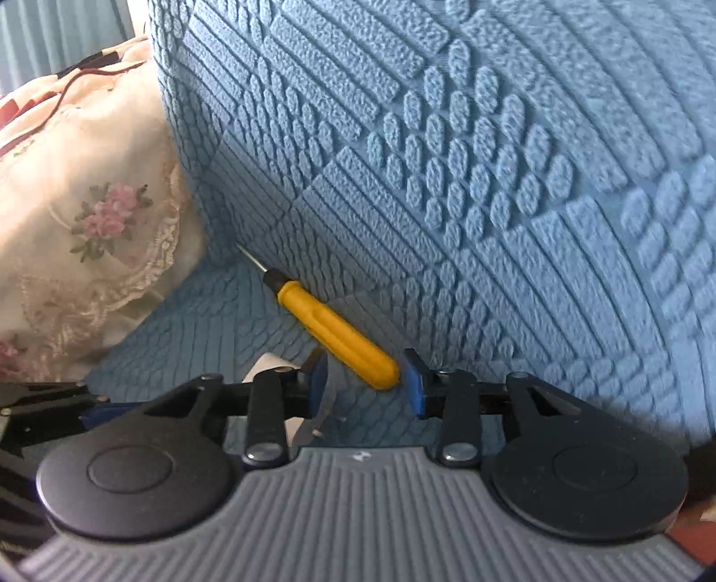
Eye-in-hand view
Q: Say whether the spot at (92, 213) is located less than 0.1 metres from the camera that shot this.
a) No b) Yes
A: a
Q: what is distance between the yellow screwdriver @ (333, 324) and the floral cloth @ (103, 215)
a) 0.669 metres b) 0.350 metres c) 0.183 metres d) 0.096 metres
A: c
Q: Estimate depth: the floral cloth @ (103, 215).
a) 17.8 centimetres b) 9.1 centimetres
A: a
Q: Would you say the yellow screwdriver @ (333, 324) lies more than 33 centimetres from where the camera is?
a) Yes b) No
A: b
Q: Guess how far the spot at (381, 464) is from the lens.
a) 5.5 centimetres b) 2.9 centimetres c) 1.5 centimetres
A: a
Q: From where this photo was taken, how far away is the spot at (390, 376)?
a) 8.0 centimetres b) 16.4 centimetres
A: b
